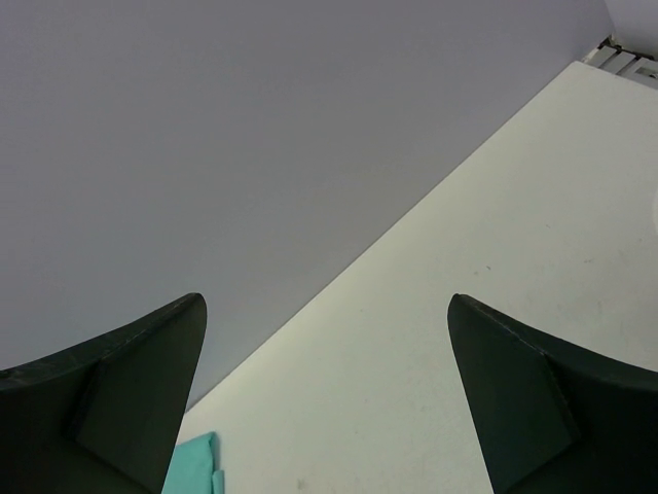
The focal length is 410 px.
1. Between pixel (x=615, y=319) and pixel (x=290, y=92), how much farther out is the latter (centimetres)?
10cm
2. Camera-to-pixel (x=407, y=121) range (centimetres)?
53cm
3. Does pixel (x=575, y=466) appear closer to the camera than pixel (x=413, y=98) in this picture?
yes
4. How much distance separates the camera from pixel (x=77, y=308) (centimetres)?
58cm
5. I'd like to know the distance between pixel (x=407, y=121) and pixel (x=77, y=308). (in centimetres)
53cm
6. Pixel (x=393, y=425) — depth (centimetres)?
47cm
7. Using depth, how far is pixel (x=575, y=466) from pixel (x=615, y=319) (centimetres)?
36cm
